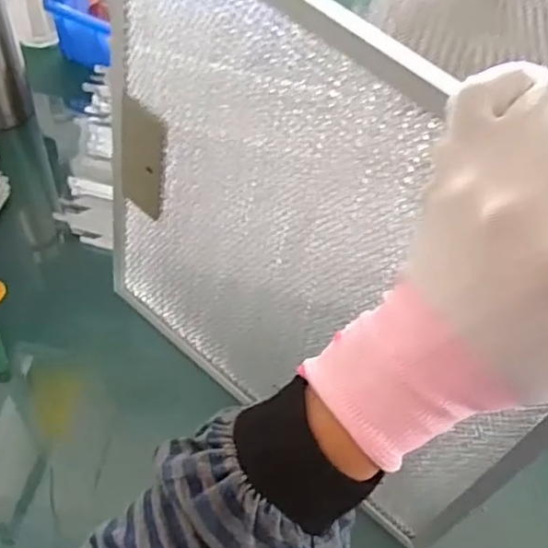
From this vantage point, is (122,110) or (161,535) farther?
(122,110)

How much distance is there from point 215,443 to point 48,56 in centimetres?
70.5

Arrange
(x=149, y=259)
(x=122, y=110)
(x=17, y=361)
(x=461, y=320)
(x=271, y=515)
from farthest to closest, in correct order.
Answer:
(x=17, y=361) > (x=149, y=259) > (x=122, y=110) > (x=271, y=515) > (x=461, y=320)

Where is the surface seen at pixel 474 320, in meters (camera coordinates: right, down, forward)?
(0.066, 0.016, 0.207)

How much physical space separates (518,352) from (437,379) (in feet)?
0.095

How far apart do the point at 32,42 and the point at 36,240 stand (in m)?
0.252

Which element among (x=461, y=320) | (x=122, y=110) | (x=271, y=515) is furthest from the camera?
(x=122, y=110)

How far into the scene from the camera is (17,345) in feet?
3.567

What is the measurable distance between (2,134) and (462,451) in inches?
23.89

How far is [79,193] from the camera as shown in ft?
1.979

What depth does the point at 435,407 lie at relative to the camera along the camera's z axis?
8.82 inches

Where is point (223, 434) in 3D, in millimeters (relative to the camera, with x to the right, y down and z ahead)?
(-21, 68, 255)

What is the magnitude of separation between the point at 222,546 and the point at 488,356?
120 millimetres

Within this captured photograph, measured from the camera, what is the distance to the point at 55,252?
2.839ft

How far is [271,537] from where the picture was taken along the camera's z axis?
0.230m

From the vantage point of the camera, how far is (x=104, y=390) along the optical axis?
4.132 feet

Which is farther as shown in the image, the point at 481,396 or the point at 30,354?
the point at 30,354

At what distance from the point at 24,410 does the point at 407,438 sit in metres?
1.106

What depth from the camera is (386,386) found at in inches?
8.97

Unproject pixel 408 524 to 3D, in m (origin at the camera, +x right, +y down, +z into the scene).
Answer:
(0.096, 0.180, 0.438)

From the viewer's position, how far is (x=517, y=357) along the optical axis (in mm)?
208

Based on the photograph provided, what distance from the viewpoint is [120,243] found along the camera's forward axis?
0.519m

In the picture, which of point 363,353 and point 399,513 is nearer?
point 363,353
